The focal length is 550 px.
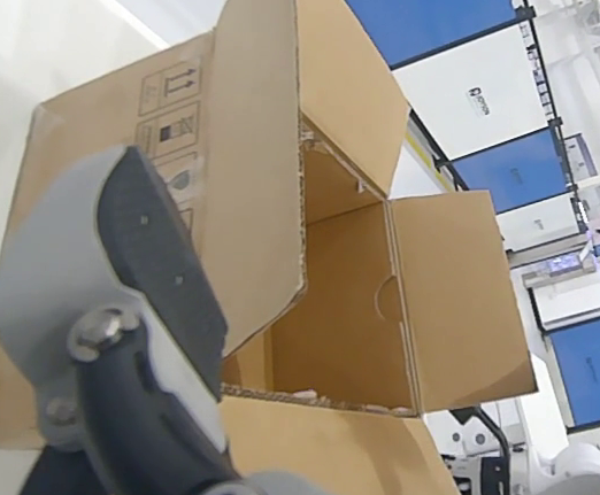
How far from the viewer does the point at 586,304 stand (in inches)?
239.41

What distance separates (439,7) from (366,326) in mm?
2895

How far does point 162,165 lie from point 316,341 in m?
0.307

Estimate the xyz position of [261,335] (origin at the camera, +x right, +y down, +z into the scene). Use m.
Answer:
(-0.038, 0.092, 0.623)

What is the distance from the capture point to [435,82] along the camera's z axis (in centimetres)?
358.2

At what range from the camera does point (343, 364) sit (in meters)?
0.577

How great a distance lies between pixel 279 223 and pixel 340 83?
32.5 cm

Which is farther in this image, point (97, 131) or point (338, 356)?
point (338, 356)

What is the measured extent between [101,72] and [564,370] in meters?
6.762

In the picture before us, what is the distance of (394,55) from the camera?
3352 mm

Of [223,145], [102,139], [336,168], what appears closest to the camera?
[223,145]

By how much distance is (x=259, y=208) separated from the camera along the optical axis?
23.7 cm

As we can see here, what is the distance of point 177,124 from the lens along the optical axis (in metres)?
0.358

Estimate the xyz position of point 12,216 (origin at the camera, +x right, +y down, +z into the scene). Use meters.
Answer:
(-0.188, -0.022, 0.411)

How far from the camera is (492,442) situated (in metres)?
0.732

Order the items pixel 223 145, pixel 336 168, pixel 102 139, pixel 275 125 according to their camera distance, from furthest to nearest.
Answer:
pixel 336 168 → pixel 102 139 → pixel 223 145 → pixel 275 125

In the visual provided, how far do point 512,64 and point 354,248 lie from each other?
335.3 cm

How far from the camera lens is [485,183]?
15.788 feet

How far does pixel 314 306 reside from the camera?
615 mm

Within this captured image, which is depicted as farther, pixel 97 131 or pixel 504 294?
pixel 504 294

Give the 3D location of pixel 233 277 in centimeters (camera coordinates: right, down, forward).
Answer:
(-2.7, 1.2, 24.6)

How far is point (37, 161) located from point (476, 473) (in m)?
0.611

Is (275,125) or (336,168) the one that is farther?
(336,168)
